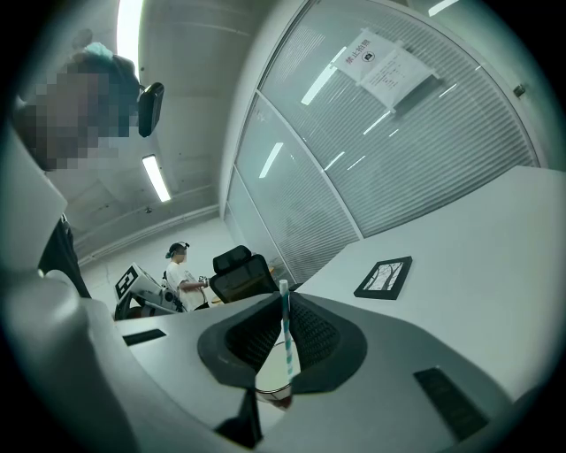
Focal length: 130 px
Prompt: Estimate depth: the point at (336, 221). Use inches.
Response: Around 36.2 in

Prompt: Camera distance of the point at (321, 139)? Use inches.
Response: Around 30.6 in

Prompt: Distance of the point at (213, 145) relative to the point at (279, 135)? Use inches.
Response: Around 89.4 in

Prompt: How much distance separates the camera from the point at (368, 257)? Use inches.
Response: Around 19.2 in

Prompt: closest to cam between the point at (213, 145) and the point at (378, 123)?
Response: The point at (378, 123)

Prompt: Could you estimate how far the point at (230, 154) is from the camera? Use inches.
Response: Around 72.0 in

Prompt: Taking depth into account, what's the distance between the point at (336, 221) and the point at (230, 154)? Use inches.
Response: Around 73.3 in

